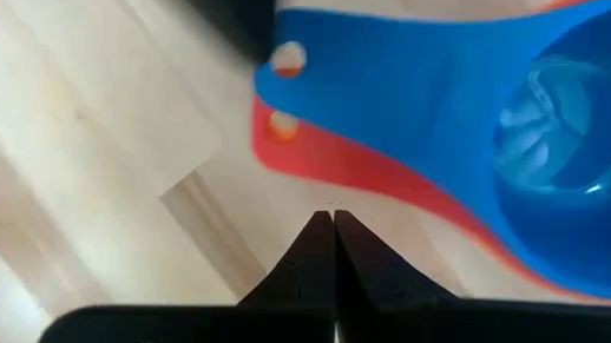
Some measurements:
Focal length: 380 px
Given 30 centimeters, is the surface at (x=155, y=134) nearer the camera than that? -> Yep.
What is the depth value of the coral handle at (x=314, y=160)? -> Approximately 16.0 centimeters.
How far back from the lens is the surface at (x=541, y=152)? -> Approximately 14.0 centimeters.
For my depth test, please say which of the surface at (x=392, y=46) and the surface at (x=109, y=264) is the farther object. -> The surface at (x=109, y=264).
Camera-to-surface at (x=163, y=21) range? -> Approximately 15.8 centimeters.
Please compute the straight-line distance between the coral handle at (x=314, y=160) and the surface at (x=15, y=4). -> Approximately 15.0 centimeters.
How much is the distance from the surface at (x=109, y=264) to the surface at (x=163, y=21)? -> Approximately 11.7 centimeters.
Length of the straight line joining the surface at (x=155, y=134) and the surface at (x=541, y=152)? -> Approximately 15.5 centimeters.
